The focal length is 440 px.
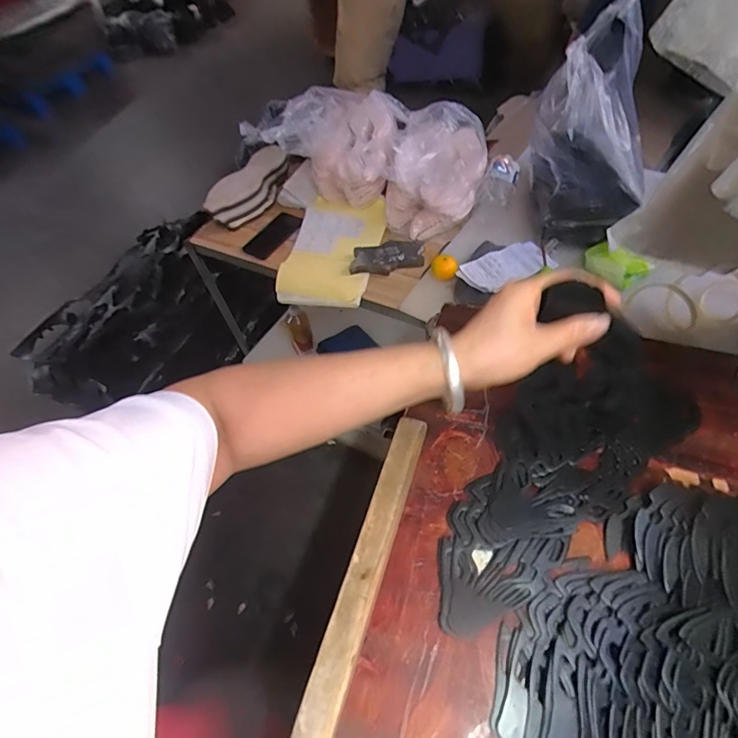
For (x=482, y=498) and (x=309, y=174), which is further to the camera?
(x=309, y=174)

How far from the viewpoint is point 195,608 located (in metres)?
1.209

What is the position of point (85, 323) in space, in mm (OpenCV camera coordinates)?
(-937, -151, 1468)

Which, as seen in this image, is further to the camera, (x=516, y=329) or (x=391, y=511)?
(x=391, y=511)

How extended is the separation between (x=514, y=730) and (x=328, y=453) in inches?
40.92

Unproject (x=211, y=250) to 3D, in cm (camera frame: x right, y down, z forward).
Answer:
(-38.5, -29.0, 108.1)

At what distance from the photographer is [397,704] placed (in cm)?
38.6

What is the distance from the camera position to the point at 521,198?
1.014 meters

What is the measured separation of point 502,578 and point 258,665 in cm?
99.3

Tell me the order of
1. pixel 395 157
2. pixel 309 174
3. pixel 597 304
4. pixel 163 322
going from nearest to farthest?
pixel 597 304 → pixel 395 157 → pixel 309 174 → pixel 163 322

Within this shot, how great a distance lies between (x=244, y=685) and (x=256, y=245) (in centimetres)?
109.4

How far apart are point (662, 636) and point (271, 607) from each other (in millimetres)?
1081

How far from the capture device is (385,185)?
1.067 m

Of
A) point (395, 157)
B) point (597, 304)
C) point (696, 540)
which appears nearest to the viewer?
point (597, 304)

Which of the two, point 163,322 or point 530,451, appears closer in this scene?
point 530,451

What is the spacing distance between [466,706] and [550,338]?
12.66 inches

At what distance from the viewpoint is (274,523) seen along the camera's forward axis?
1.323 metres

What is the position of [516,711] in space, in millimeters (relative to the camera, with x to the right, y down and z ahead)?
(123, 286, 370)

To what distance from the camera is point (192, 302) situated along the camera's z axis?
1.475 meters

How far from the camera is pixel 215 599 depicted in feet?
4.023

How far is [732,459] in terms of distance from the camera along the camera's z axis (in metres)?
0.481

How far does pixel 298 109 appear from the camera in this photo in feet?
3.688

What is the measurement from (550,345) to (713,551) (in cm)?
27.0
